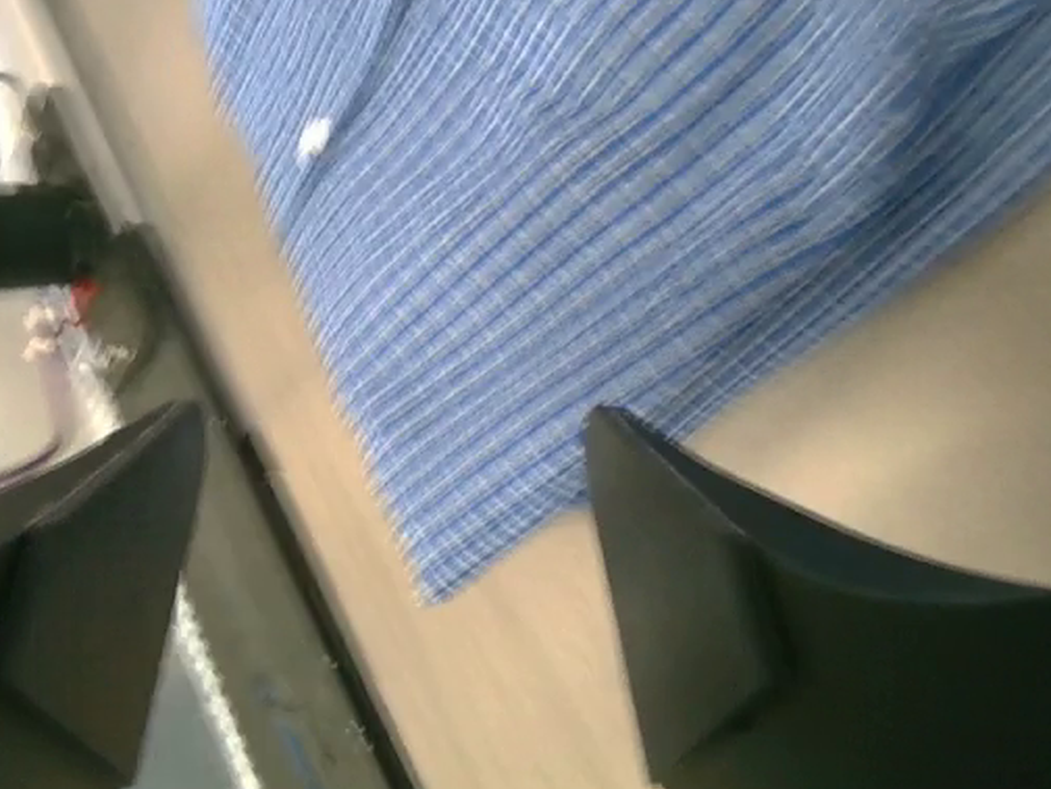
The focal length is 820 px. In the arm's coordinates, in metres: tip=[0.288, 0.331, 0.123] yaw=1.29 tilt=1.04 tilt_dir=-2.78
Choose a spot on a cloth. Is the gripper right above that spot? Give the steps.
Cloth: pixel (608, 107)
Where the gripper would land: (590, 373)
Offset right in the picture ≈ 0.000 m
Offset up in the picture ≈ 0.062 m
Picture right, in the arm's axes = (cos(yaw), sin(yaw)) = (cos(1.29), sin(1.29)) = (0.277, 0.961)
Picture up, in the arm's axes = (-sin(yaw), cos(yaw)) = (-0.961, 0.277)
Move = offset right × picture right + offset up × picture up = 0.000 × (0.277, 0.961) + 0.062 × (-0.961, 0.277) = (-0.060, 0.017) m
New position = tip + move = (0.288, 0.331) + (-0.060, 0.017) = (0.228, 0.348) m
Distance to move = √((-0.060)² + 0.017²) = 0.062 m
Lined up (within 0.02 m)? 0.062 ≥ 0.02, so no
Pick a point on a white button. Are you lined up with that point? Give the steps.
White button: pixel (313, 142)
Where the gripper would land: (590, 373)
Offset right in the picture ≈ -0.116 m
Offset up in the picture ≈ 0.062 m
Picture right, in the arm's axes = (cos(yaw), sin(yaw)) = (cos(1.29), sin(1.29)) = (0.277, 0.961)
Picture up, in the arm's axes = (-sin(yaw), cos(yaw)) = (-0.961, 0.277)
Move = offset right × picture right + offset up × picture up = -0.116 × (0.277, 0.961) + 0.062 × (-0.961, 0.277) = (-0.092, -0.094) m
New position = tip + move = (0.288, 0.331) + (-0.092, -0.094) = (0.196, 0.237) m
Distance to move = √((-0.092)² + (-0.094)²) = 0.132 m
Lined up (within 0.02 m)? 0.132 ≥ 0.02, so no
